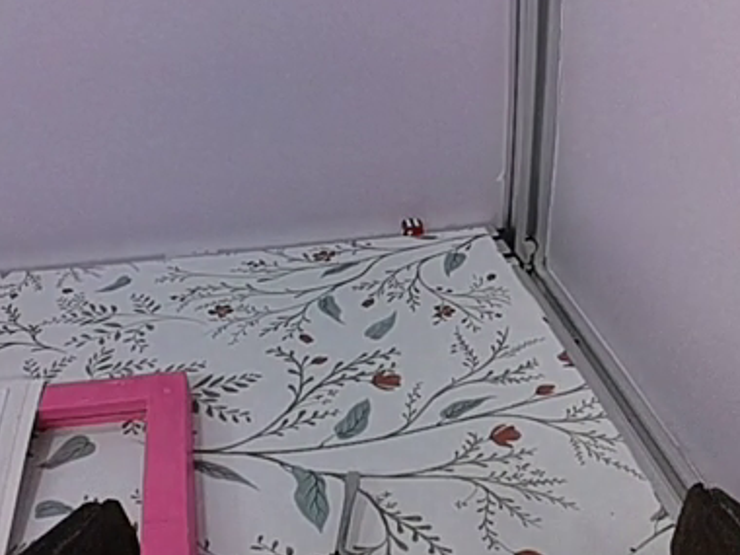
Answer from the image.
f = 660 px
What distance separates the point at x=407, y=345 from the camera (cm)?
38.7
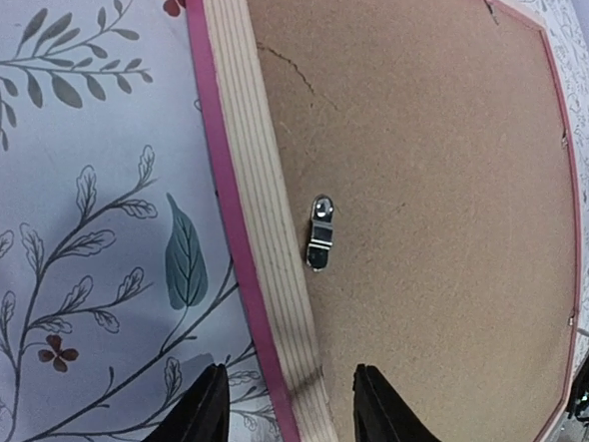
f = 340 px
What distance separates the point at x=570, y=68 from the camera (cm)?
31.9
